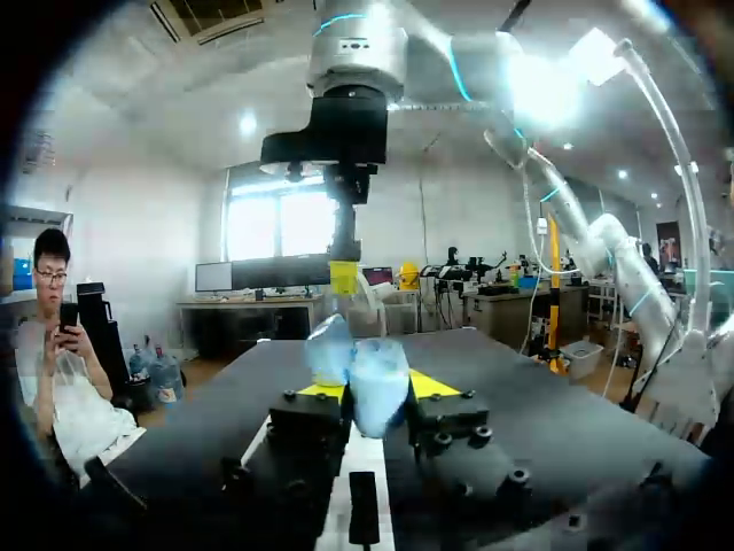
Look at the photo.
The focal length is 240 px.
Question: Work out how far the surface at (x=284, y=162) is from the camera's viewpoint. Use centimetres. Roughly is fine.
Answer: It's 17 centimetres away.

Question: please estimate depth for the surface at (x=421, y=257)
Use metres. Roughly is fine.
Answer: It's roughly 2.81 metres from the lens.

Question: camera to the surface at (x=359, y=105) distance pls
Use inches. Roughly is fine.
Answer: Roughly 6 inches from the viewpoint.

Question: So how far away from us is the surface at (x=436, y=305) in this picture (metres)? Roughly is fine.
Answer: Roughly 2.48 metres from the viewpoint.

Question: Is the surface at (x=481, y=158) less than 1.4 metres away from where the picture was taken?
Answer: no

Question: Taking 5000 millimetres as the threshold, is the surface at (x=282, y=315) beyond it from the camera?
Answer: no

